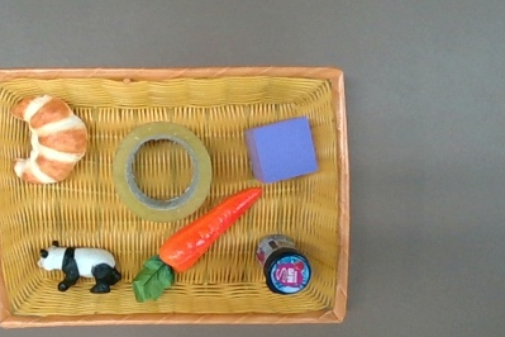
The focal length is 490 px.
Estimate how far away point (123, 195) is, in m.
0.55
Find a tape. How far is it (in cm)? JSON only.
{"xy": [167, 210], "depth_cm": 55.1}
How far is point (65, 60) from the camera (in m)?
0.58
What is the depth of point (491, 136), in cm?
59.7
